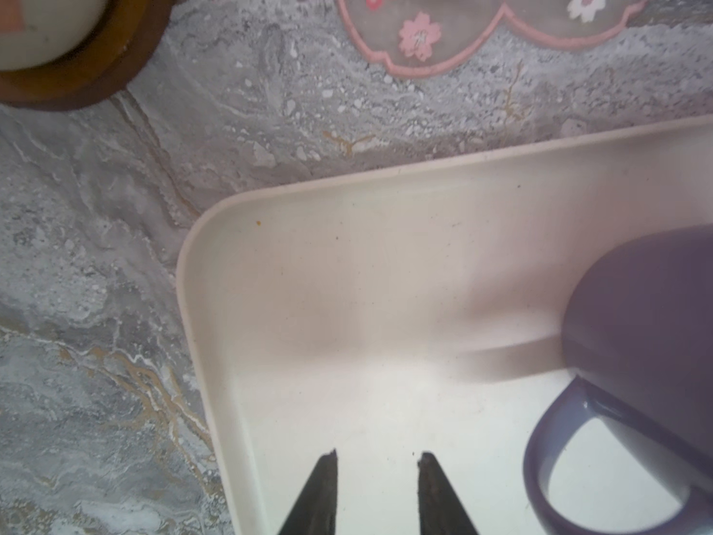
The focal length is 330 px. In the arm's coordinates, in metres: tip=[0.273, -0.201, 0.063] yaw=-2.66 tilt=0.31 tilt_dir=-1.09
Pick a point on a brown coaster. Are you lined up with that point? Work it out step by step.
Brown coaster: pixel (90, 73)
Spot straight below the gripper: (374, 387)
Offset right in the image ≈ -0.104 m
Offset up in the image ≈ 0.116 m
Image right, in the arm's axes = (cos(yaw), sin(yaw)) = (cos(-2.66), sin(-2.66)) = (-0.886, -0.463)
Image up, in the arm's axes = (-sin(yaw), cos(yaw)) = (0.463, -0.886)
Move = offset right · image right + offset up · image up = -0.104 · (-0.886, -0.463) + 0.116 · (0.463, -0.886) = (0.146, -0.055) m
New position = tip + move = (0.273, -0.201) + (0.146, -0.055) = (0.419, -0.256) m
Distance to move = √(0.146² + (-0.055)²) = 0.156 m
Lined up (within 0.02 m)? 0.156 ≥ 0.02, so no
